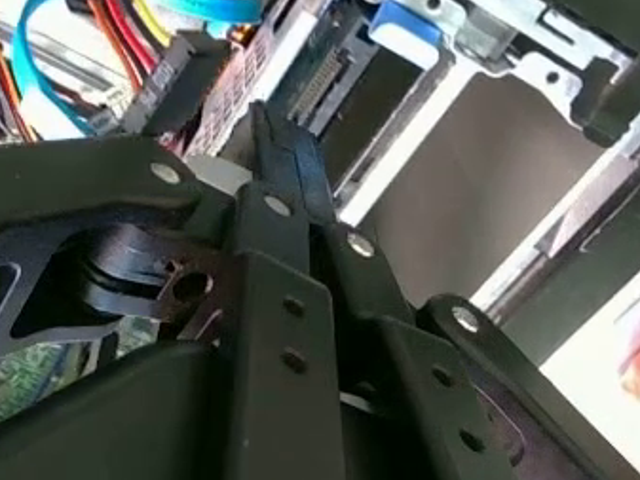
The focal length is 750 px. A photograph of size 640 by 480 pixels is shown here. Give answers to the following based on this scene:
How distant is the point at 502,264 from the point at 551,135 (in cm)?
6.1

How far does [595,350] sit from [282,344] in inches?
16.20

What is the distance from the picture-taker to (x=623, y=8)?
166 millimetres

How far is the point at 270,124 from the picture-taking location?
0.156m

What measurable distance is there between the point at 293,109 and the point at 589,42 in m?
0.071

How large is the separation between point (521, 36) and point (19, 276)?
13.8 centimetres

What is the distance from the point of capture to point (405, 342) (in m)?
0.101

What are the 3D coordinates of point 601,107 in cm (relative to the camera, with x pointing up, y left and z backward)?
(3.1, -6.5, -18.4)

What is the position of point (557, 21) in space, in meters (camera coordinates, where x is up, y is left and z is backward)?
(0.048, -0.052, -0.171)

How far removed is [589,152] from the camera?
224 millimetres

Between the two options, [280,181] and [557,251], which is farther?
[557,251]

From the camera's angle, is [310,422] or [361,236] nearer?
[310,422]

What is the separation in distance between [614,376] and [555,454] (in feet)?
1.244

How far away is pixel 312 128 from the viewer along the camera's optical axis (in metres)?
0.196

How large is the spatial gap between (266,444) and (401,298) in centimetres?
5.5

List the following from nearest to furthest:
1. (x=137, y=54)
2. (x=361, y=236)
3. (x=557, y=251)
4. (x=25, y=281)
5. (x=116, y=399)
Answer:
1. (x=116, y=399)
2. (x=25, y=281)
3. (x=361, y=236)
4. (x=137, y=54)
5. (x=557, y=251)

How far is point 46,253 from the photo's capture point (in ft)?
0.311

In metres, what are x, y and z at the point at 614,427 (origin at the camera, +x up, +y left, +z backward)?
(-0.110, -0.171, -0.474)

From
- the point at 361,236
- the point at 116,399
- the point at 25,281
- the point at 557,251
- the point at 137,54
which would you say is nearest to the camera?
the point at 116,399

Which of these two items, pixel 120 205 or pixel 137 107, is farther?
pixel 137 107

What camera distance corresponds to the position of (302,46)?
191 millimetres

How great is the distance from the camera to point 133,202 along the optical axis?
0.335 feet

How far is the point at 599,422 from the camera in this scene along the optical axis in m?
0.487
